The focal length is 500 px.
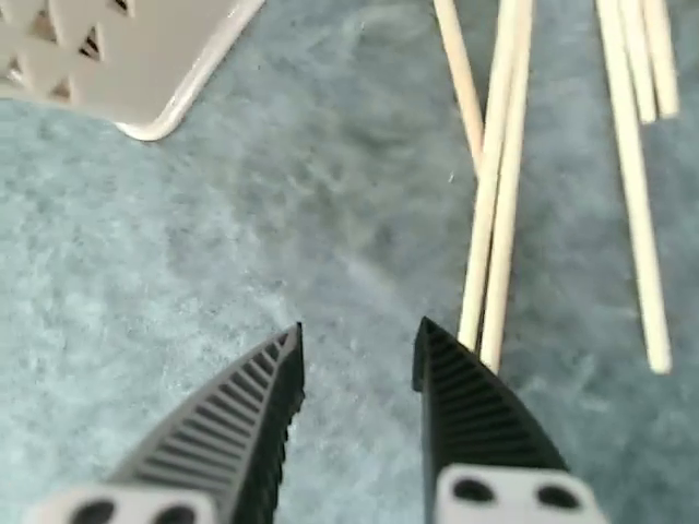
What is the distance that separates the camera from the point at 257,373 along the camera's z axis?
0.107 metres

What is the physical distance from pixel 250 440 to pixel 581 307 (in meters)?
0.110

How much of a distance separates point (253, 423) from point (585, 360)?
0.110 m

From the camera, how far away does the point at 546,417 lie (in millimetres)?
159

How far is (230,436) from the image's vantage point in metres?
0.089

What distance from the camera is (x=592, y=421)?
0.157 metres

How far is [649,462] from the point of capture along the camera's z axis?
156 millimetres

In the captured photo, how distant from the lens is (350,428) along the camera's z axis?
17.7 centimetres

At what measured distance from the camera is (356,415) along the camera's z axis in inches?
6.92

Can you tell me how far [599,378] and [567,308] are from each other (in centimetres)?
2.4

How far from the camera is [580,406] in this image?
15.7cm

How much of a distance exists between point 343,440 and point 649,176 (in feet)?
0.424

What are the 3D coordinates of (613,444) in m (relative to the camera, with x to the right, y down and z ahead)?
(0.086, 0.059, 0.157)

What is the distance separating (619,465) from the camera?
0.158 metres

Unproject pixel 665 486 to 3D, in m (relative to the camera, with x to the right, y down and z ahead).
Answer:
(0.103, 0.072, 0.157)

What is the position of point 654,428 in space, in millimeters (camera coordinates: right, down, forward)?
(97, 53, 154)

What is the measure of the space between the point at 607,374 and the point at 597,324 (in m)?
0.017
